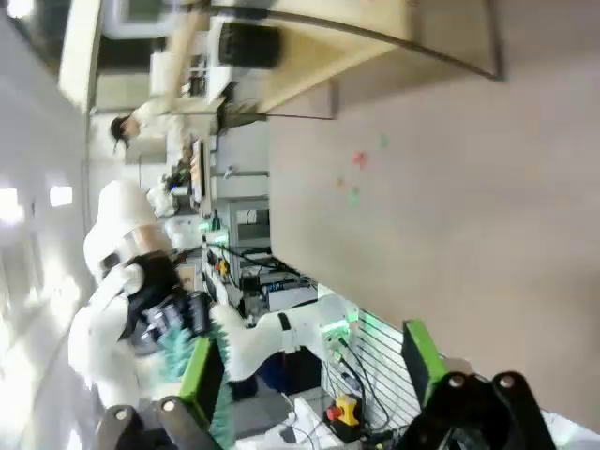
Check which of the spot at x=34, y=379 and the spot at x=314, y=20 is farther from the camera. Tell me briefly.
The farther one is the spot at x=34, y=379.
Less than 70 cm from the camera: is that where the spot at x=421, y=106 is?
Yes
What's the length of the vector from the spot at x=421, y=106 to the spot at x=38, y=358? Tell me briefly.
Roughly 352.4 cm.
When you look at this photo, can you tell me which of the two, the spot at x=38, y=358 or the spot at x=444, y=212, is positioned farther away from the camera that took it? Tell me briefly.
I think the spot at x=38, y=358.
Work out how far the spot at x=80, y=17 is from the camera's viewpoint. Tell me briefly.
I'd estimate 426.6 cm.
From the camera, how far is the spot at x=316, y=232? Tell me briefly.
About 80.4 cm from the camera.
